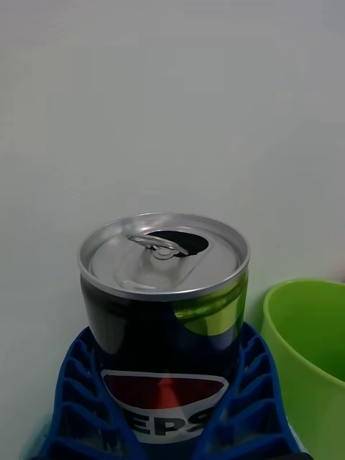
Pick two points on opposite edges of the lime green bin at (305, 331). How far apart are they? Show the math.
Actual size ≈ 16.4 cm
Edge pixels: (303, 279), (303, 443)
Size in the image = 443 - 279 = 164 px
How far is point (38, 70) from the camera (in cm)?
16.0
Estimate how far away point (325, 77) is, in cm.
25.3
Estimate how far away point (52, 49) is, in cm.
16.0
